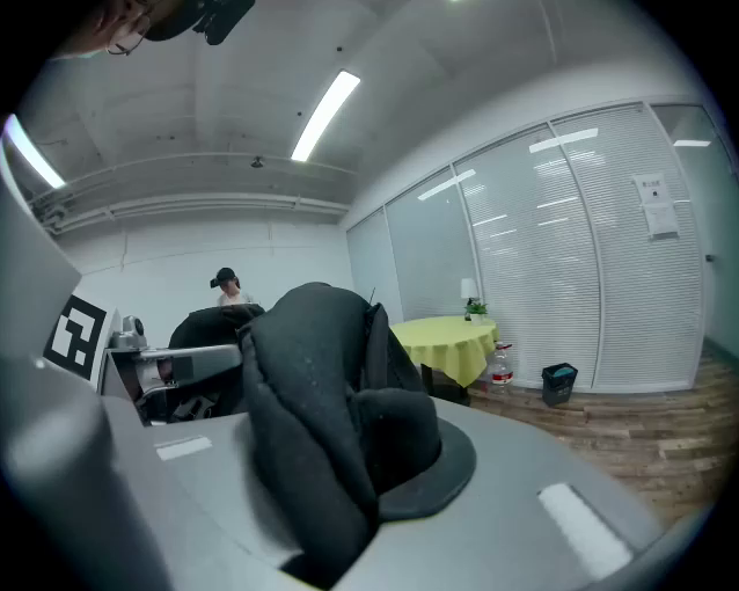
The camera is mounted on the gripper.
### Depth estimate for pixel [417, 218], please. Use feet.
Looks like 6.9 ft.

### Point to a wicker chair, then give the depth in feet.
This image doesn't seem to have a wicker chair in it.

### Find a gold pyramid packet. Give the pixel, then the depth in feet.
This image doesn't seem to have a gold pyramid packet in it.

